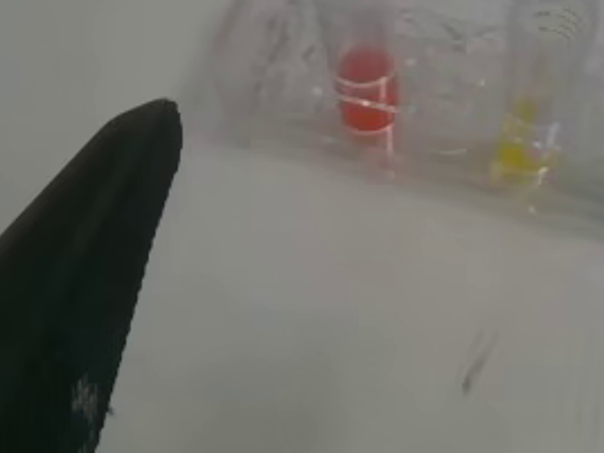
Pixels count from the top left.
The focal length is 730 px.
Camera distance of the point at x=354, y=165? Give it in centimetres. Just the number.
35.6

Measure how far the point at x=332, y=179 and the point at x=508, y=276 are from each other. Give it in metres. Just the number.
0.095

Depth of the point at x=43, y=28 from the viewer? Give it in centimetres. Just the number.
41.7

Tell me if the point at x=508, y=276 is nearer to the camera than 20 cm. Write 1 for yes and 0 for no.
0

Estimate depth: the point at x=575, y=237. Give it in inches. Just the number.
12.8

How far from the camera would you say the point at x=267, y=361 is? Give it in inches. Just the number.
12.8

